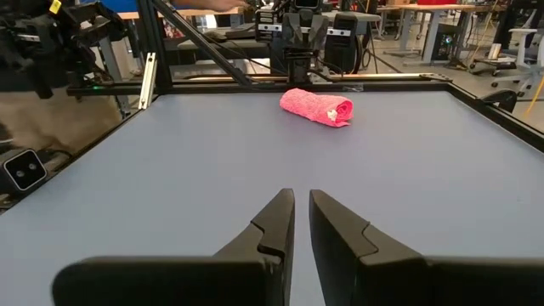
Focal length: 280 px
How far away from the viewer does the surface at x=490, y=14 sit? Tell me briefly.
The distance from the camera to the surface at x=490, y=14 is 3712 millimetres.
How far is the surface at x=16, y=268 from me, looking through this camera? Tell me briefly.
From the viewpoint of this photo, the surface at x=16, y=268 is 272 millimetres away.
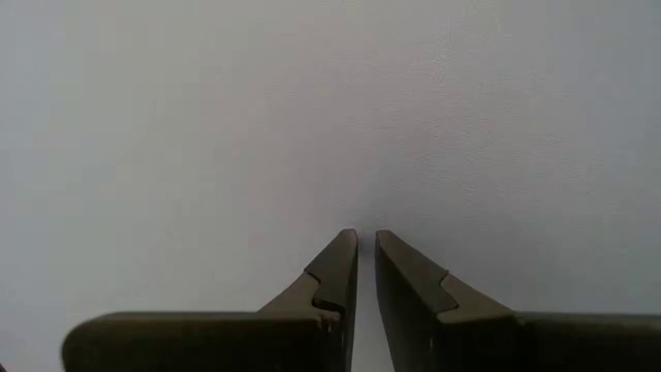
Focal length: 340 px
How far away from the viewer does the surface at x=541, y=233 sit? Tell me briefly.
The distance from the camera to the surface at x=541, y=233 is 97 millimetres.
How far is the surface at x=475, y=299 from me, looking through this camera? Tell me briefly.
From the viewpoint of this photo, the surface at x=475, y=299 is 62 millimetres away.
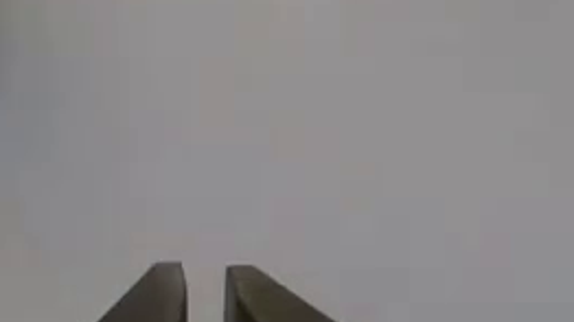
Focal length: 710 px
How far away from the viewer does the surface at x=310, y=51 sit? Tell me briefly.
The distance from the camera to the surface at x=310, y=51 is 232 millimetres.
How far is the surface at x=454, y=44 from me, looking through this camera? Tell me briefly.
From the viewpoint of this photo, the surface at x=454, y=44 is 220 millimetres away.
